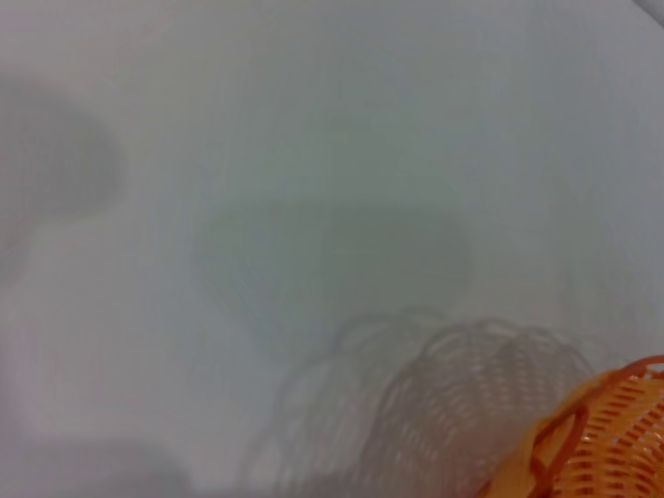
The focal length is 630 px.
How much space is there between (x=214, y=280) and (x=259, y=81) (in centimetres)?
6.9

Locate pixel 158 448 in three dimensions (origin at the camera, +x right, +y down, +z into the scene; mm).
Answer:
(-43, 50, 163)

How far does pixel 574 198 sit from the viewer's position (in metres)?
0.322

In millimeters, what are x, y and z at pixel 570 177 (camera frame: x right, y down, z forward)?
(125, -38, 324)

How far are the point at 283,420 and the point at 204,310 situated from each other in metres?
0.041

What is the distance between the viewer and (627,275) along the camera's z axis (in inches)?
13.47

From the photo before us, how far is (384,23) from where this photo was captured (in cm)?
25.3

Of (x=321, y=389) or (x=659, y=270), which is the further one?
(x=659, y=270)

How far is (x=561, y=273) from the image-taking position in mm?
300

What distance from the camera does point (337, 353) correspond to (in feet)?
0.673

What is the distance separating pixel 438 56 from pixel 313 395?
0.158m

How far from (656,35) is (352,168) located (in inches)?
13.09

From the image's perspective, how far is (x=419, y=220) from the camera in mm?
243

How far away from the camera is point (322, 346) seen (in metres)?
0.201

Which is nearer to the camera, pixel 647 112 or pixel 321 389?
pixel 321 389

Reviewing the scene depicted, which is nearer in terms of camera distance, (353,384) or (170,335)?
(170,335)

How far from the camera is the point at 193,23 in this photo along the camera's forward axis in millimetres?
194

